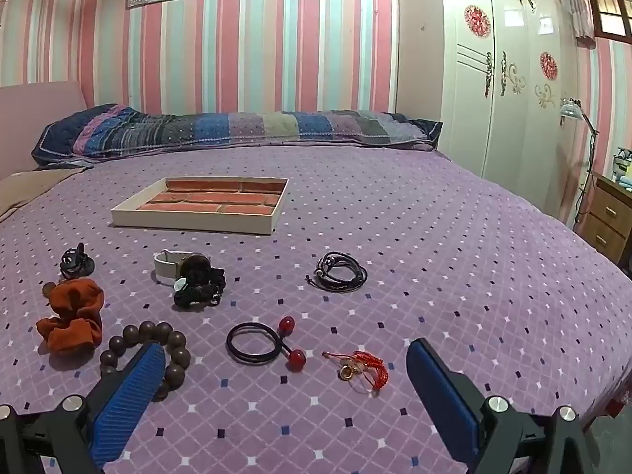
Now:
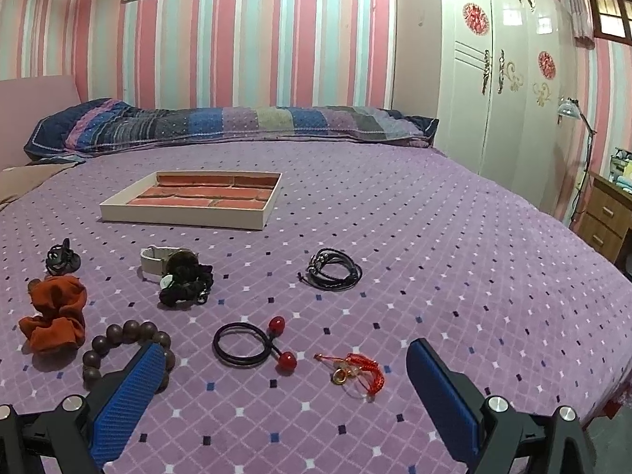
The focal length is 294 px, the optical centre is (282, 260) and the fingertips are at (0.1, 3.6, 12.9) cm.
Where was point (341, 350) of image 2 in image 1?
[348, 348]
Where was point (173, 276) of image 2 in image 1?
[187, 279]
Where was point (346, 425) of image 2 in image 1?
[352, 419]
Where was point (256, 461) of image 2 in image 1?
[268, 453]
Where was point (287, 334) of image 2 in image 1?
[297, 333]
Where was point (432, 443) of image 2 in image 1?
[434, 436]
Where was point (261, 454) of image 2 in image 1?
[272, 446]
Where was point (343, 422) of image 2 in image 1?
[349, 415]
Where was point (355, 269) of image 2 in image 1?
[361, 271]
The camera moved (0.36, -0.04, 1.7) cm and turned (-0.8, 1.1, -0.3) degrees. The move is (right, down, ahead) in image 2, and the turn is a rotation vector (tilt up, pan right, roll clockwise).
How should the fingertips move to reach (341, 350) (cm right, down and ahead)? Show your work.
Same point in image 1: (348, 348)
Lens distortion: small
Corrected for the turn = (348, 348) rotated by (0.8, -1.1, 0.3) degrees = (341, 344)
Shift in y = 344 - 350 = -6 px, too small to triangulate
Depth by eye ≈ 26.3 cm
Right of the camera ≈ 5.5 cm
Down from the camera ≈ 8.5 cm
From the fingertips = (right, down, depth) - fingertips = (5.5, 8.5, 26.3) - (0.1, 3.6, 12.9) = (5.4, 4.9, 13.4) cm
Would closing now pinch that exact spot? no
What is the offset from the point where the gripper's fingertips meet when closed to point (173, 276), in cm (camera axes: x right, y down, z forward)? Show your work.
Same point in image 1: (187, 279)
Lens distortion: small
Corrected for the turn = (187, 279) rotated by (0.8, -1.1, 0.3) degrees = (181, 274)
Shift in x = 181 - 173 = 8 px, too small to triangulate
Depth by eye ≈ 32.6 cm
Right of the camera ≈ -12.7 cm
Down from the camera ≈ 1.8 cm
From the fingertips = (right, down, depth) - fingertips = (-12.7, 1.8, 32.6) - (0.1, 3.6, 12.9) = (-12.8, -1.8, 19.7) cm
Would closing now pinch that exact spot? no
